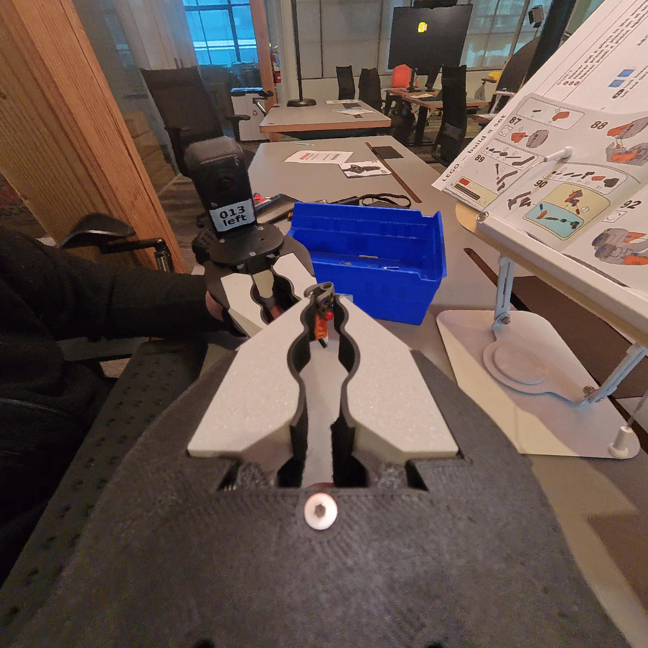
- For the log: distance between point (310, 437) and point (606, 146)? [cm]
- I'd say 39.9 cm.
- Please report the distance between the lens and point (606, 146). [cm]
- Point (606, 146) sits about 24.4 cm away.
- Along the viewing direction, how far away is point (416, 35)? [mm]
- 4455 mm or so.
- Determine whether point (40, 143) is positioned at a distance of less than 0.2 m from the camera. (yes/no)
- no
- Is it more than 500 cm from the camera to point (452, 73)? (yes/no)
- no
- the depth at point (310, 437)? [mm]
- I'd say 309 mm.
